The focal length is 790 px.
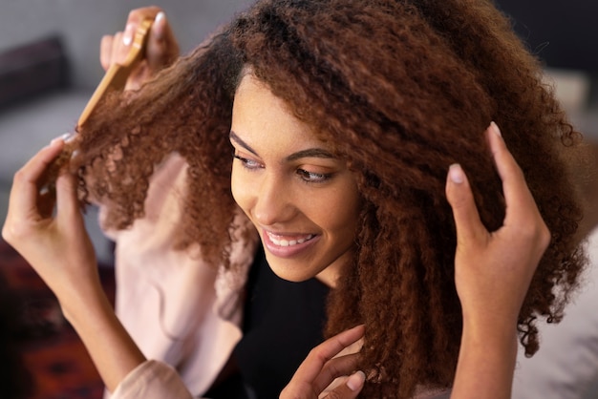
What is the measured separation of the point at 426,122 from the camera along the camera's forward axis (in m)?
0.46

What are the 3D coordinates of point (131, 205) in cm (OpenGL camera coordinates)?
(-16, -1, -75)

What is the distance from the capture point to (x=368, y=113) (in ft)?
1.55

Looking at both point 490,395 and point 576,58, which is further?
point 576,58

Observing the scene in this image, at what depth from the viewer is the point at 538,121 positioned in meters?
0.55

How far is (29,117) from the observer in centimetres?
125

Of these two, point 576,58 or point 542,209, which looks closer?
point 542,209

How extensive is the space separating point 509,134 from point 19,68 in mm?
948

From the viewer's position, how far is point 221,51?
1.94 ft

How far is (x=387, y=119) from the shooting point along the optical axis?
18.7 inches

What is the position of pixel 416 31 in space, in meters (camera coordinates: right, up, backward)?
(0.07, 0.10, -0.49)

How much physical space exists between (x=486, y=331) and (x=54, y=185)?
401mm

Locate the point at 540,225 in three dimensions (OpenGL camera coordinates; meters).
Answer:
(0.14, -0.02, -0.46)

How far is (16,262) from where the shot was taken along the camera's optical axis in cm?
124

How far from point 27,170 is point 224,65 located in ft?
0.64

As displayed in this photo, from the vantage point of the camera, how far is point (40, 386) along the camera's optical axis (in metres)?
1.03

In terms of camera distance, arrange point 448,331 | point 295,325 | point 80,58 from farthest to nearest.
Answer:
1. point 80,58
2. point 295,325
3. point 448,331

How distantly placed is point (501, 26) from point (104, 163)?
14.1 inches

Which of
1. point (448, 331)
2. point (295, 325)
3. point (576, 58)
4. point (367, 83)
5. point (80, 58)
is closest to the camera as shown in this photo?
point (367, 83)

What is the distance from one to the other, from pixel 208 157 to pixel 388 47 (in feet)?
0.82

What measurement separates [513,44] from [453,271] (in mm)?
167

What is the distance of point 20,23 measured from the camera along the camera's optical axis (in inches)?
49.8

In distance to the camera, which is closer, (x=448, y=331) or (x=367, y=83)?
(x=367, y=83)
